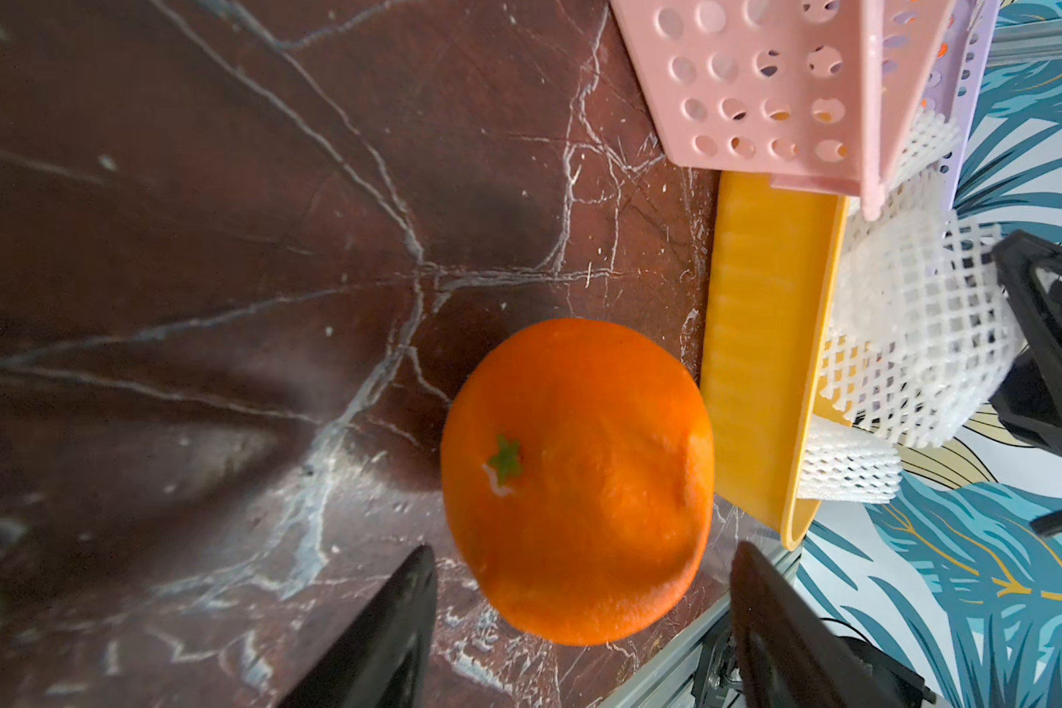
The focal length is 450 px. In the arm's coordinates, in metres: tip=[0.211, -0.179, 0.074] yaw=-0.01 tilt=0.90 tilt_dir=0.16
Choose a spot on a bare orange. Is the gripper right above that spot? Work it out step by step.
Bare orange: at (575, 477)
Where the gripper would land: (583, 561)
Gap right in the picture: about 0.002 m
Gap up in the picture: about 0.017 m
Picture right, in the arm's axes = (cos(yaw), sin(yaw)) = (cos(-0.01), sin(-0.01)) = (1.000, -0.010)
Picture up, in the arm's axes = (-sin(yaw), cos(yaw)) = (0.010, 1.000)
Move = gap right * picture right + gap up * picture up = 0.002 * (1.000, -0.010) + 0.017 * (0.010, 1.000) = (0.002, 0.017) m
New position = tip + move = (0.211, -0.179) + (0.002, 0.017) = (0.213, -0.162) m
Distance to move = sqrt(0.002^2 + 0.017^2) = 0.017 m
Lined up (within 0.02 m)? 0.017 < 0.02, so yes
